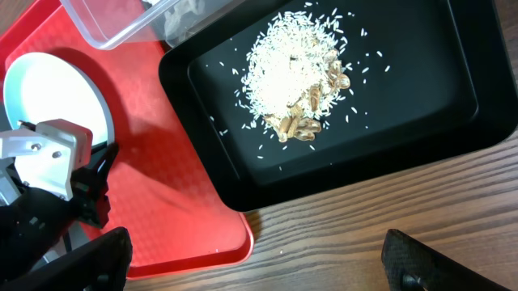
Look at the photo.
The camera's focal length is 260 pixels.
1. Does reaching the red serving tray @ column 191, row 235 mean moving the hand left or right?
Left, as far as I can tell.
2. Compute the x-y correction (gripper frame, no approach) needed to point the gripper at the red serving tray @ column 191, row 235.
You'd move 97 millimeters left and 208 millimeters down.
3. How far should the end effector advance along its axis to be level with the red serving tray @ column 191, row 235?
Roughly 221 millimeters.
